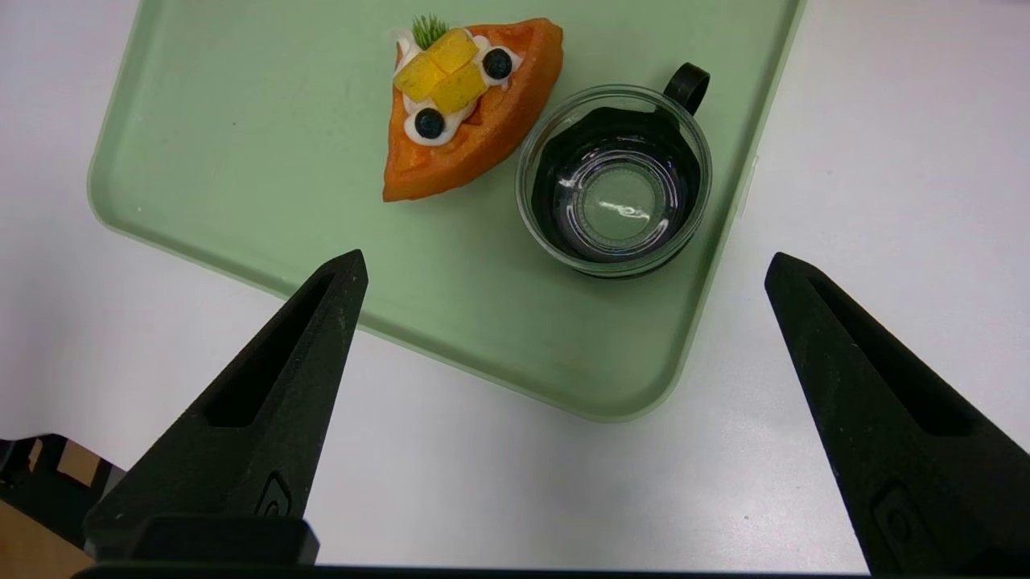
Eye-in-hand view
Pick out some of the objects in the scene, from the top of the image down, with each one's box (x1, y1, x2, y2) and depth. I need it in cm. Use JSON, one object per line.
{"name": "green tray", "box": [89, 0, 801, 421], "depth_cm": 31.6}
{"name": "glass cup", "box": [516, 64, 711, 278], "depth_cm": 25.2}

